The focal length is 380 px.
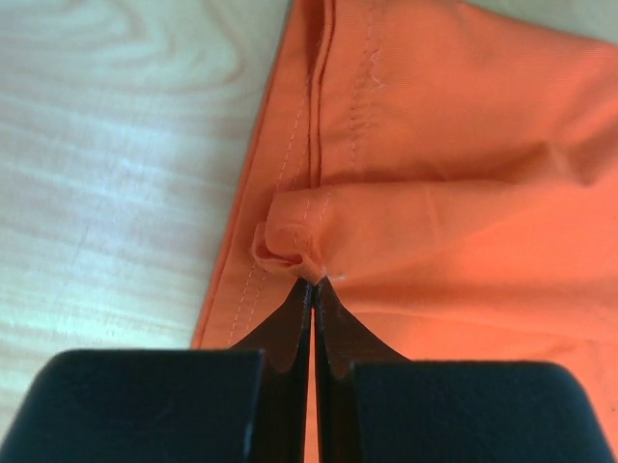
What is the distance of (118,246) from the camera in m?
0.13

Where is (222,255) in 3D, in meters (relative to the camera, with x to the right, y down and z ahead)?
(-0.036, 0.008, 0.144)

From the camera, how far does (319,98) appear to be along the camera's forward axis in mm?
134

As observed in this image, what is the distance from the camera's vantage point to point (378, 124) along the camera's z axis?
0.467 feet

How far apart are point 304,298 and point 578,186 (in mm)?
133

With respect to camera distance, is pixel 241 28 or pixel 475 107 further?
pixel 475 107

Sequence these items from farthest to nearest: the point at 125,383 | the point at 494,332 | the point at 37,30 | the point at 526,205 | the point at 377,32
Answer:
1. the point at 494,332
2. the point at 526,205
3. the point at 377,32
4. the point at 37,30
5. the point at 125,383

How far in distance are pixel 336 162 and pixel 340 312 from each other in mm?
62

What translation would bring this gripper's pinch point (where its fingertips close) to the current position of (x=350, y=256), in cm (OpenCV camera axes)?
(1.5, -1.2, 0.3)

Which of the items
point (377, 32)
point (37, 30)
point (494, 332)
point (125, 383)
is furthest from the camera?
point (494, 332)

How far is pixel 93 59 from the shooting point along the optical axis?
114 mm

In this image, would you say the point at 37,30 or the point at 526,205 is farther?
the point at 526,205

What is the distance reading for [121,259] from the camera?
136mm

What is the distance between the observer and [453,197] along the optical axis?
152mm

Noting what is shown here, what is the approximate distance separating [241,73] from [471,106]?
0.09 meters

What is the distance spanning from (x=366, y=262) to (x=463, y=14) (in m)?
0.10

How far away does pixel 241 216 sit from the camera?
14.0 cm

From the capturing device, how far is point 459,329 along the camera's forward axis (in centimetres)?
18.2

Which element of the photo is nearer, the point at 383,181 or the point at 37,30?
the point at 37,30

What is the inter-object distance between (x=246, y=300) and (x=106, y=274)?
52 mm

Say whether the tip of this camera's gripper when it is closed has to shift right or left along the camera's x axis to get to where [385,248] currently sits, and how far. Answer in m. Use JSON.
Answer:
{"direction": "right", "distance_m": 0.030}

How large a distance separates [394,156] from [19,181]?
0.13 metres

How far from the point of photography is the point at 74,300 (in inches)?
5.36

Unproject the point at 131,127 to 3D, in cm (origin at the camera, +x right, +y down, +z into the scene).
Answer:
(-6.0, -3.5, 12.3)

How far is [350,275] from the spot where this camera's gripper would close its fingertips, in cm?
1.7

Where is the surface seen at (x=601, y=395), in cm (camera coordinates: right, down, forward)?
(16.9, 9.6, 22.0)

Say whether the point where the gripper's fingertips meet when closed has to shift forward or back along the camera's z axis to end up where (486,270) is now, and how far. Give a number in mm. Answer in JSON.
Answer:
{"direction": "forward", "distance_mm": 22}
